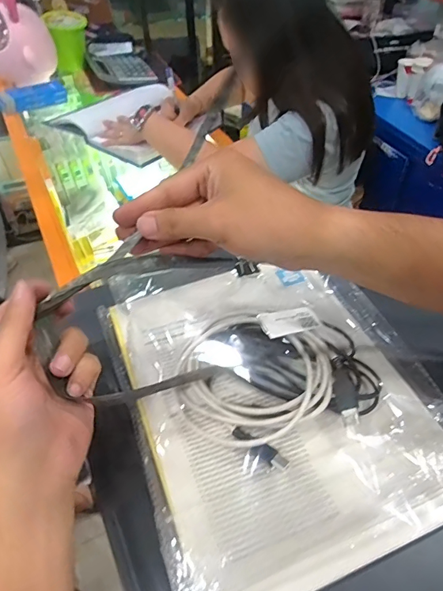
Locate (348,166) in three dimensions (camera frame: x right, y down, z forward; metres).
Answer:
(0.271, -0.270, 0.924)

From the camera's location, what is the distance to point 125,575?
274 millimetres

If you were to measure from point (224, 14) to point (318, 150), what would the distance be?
0.305 metres

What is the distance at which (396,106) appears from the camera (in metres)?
1.714

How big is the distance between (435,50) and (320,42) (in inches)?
43.50

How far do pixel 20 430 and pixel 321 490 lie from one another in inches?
8.03

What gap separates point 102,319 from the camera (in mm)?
436

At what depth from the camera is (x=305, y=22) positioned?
762mm

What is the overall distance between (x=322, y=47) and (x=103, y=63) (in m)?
0.829

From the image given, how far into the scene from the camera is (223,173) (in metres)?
0.300

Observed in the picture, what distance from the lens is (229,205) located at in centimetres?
29.1

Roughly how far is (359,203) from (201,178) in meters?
1.555

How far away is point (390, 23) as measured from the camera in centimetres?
193.6

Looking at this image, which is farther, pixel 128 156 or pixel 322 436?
pixel 128 156

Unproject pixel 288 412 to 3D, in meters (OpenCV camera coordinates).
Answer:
(0.053, 0.093, 0.333)

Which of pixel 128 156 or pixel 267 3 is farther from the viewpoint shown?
pixel 128 156

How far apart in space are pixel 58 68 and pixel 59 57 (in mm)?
30

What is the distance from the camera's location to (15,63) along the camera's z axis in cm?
127.4

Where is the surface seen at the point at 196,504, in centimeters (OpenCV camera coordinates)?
(-1.7, 14.6, 29.3)

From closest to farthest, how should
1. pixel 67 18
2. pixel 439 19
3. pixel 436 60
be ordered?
pixel 67 18 → pixel 436 60 → pixel 439 19

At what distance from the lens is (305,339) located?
35.8cm

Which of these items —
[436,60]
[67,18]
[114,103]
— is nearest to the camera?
[114,103]
